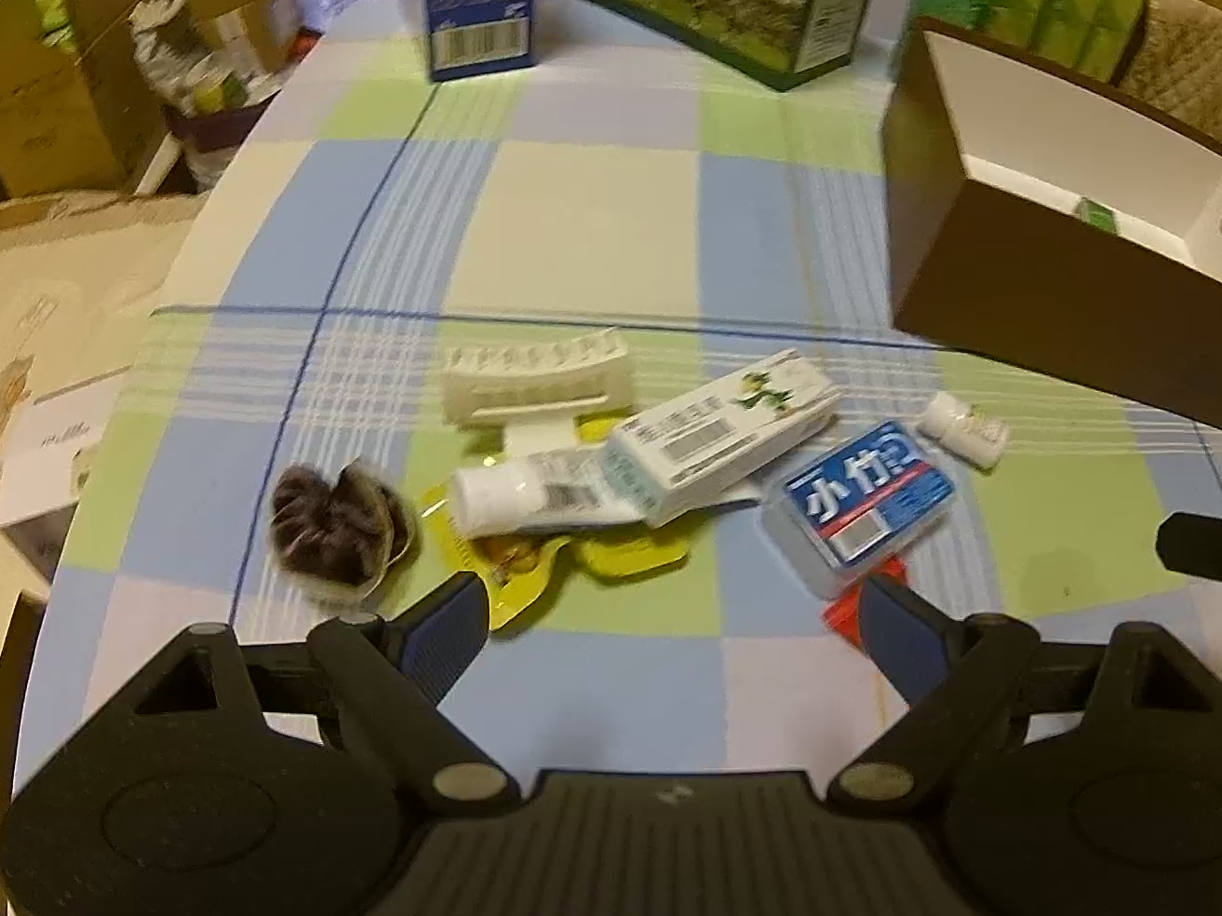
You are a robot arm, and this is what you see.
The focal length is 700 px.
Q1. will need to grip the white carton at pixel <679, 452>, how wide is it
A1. 45 millimetres

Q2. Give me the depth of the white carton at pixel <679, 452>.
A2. 285 millimetres

